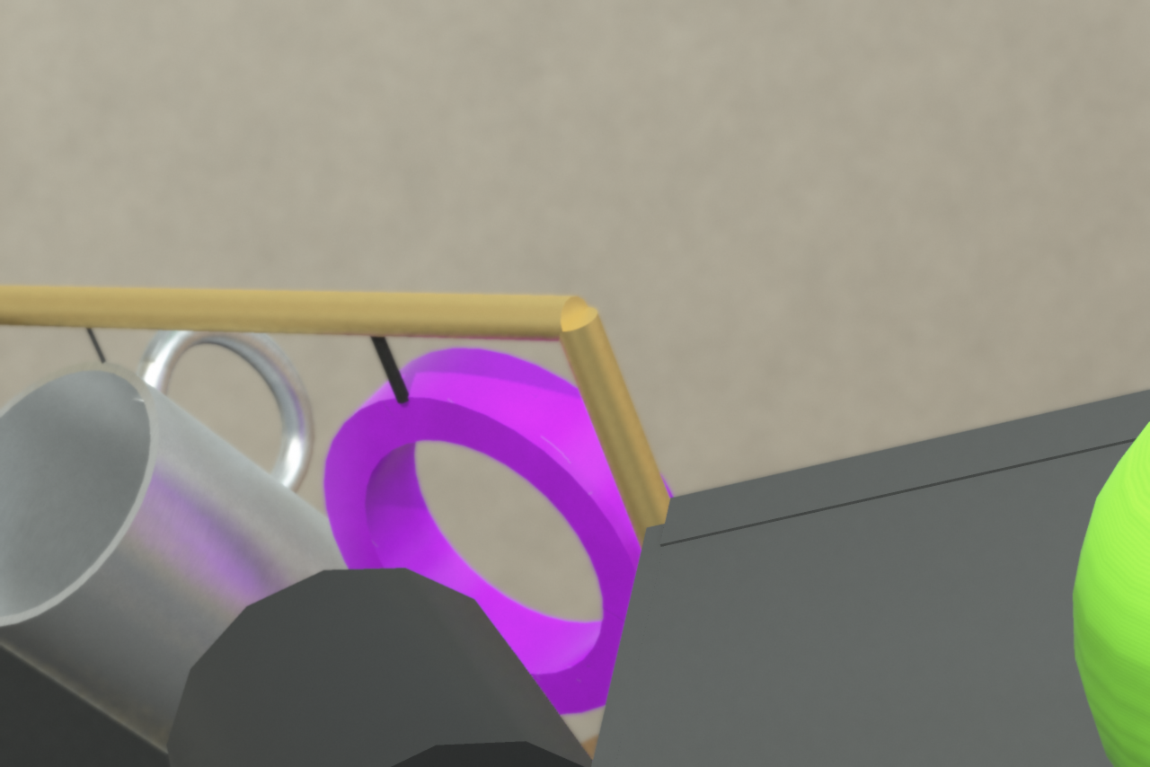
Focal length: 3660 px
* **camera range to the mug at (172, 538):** 0.992 metres
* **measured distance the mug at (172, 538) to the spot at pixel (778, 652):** 0.451 metres
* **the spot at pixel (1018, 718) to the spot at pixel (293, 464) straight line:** 0.570 metres
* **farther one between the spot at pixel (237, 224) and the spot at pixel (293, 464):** the spot at pixel (237, 224)
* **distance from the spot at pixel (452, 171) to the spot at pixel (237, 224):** 0.189 metres
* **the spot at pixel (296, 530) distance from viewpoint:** 1.035 metres
